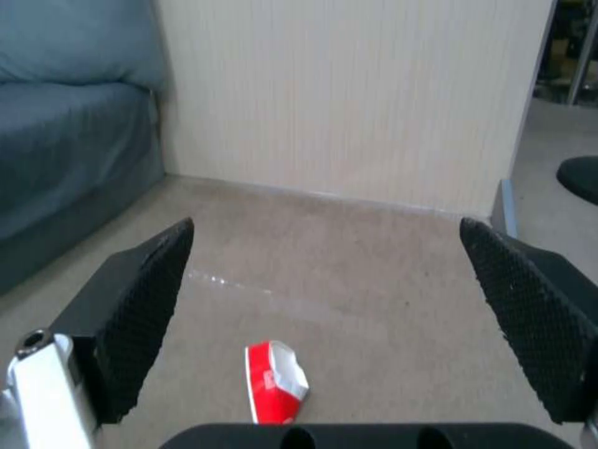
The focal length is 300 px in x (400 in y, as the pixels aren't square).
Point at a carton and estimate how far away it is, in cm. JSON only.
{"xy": [275, 380], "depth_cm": 53.5}
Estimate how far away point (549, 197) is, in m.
1.102
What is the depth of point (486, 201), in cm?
95.7
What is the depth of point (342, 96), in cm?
95.9
